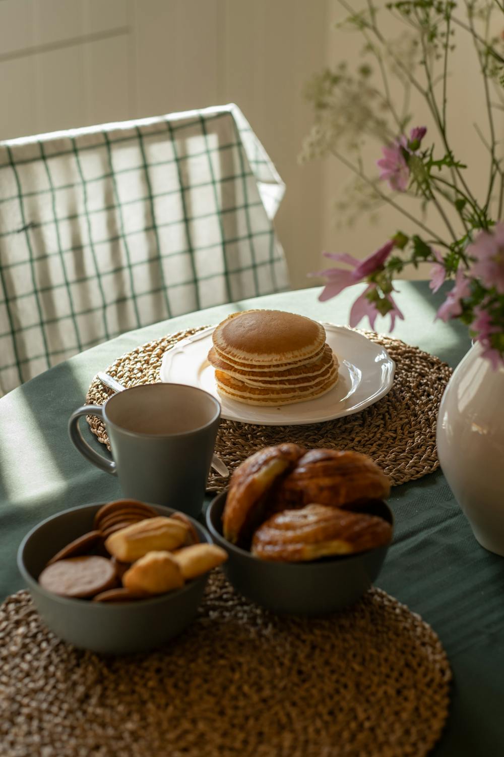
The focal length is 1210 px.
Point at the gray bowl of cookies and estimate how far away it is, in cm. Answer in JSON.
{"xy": [117, 574], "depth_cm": 86.0}
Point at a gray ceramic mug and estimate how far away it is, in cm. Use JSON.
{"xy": [157, 443], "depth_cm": 98.5}
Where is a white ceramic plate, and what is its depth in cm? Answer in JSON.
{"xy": [334, 402], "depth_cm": 124.6}
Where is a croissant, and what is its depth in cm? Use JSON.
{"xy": [318, 534], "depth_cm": 85.9}
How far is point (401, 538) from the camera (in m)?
1.044
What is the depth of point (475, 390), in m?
0.986
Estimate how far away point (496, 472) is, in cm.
97.2
